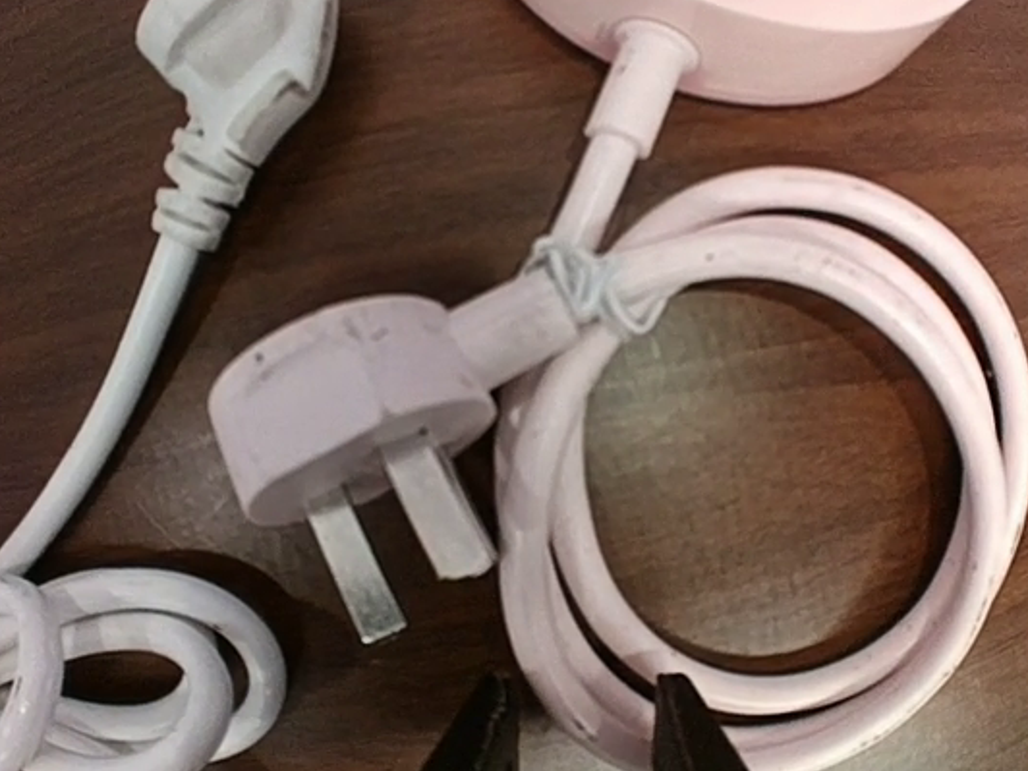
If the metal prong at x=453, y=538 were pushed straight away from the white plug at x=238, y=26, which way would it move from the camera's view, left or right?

right

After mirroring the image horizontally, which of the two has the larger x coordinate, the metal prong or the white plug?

the white plug

